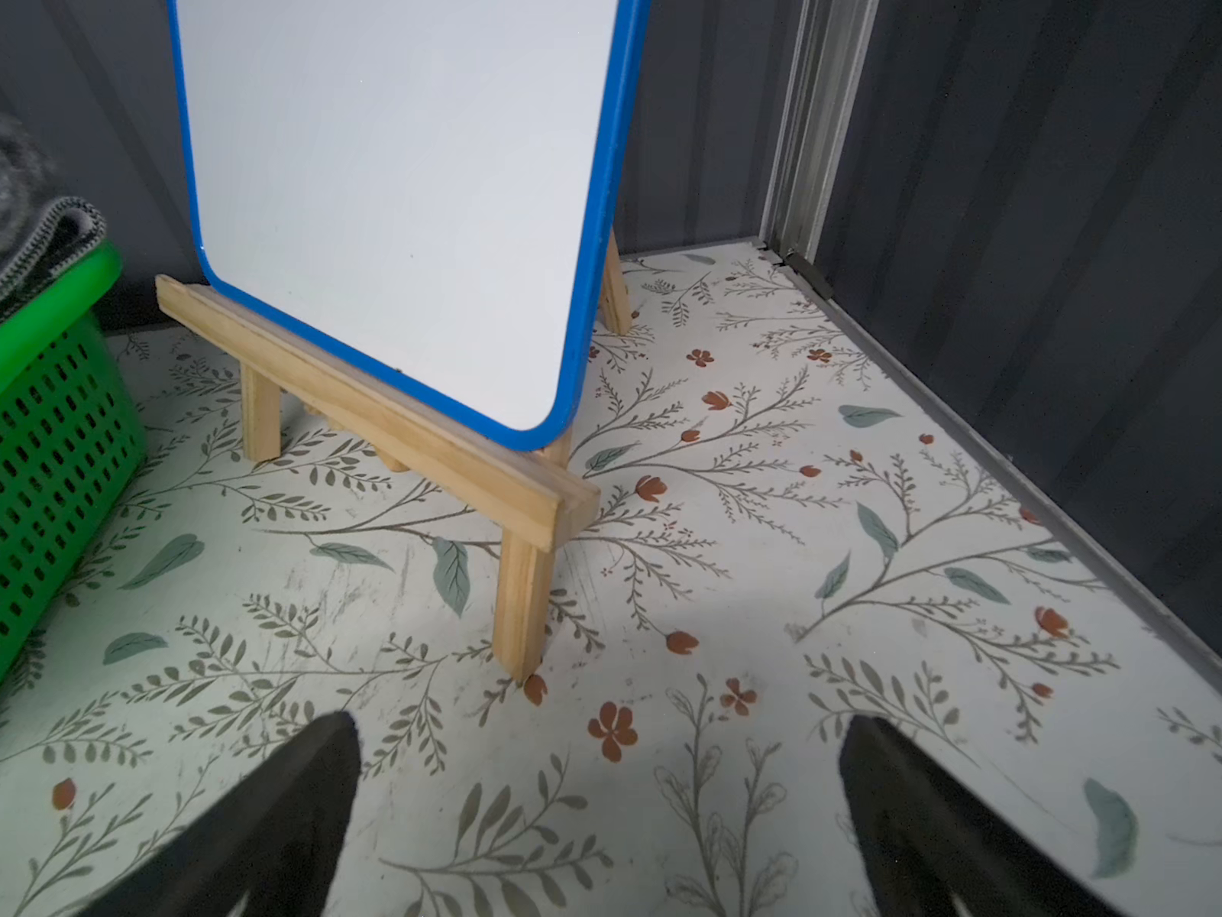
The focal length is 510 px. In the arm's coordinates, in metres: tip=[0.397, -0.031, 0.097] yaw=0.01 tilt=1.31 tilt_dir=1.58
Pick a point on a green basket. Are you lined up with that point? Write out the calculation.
Green basket: at (18, 437)
Where the gripper would land if it went straight down: (615, 871)
Offset right in the image ≈ -0.221 m
Offset up in the image ≈ 0.106 m
Image right, in the arm's axes = (cos(yaw), sin(yaw)) = (cos(0.01), sin(0.01)) = (1.000, 0.010)
Image up, in the arm's axes = (-sin(yaw), cos(yaw)) = (-0.010, 1.000)
Move = offset right × image right + offset up × image up = -0.221 × (1.000, 0.010) + 0.106 × (-0.010, 1.000) = (-0.222, 0.104) m
Target = tip + move = (0.397, -0.031) + (-0.222, 0.104) = (0.175, 0.073) m
Length of the move = √((-0.222)² + 0.104²) = 0.245 m
Lined up (within 0.02 m)? 0.245 ≥ 0.02, so no
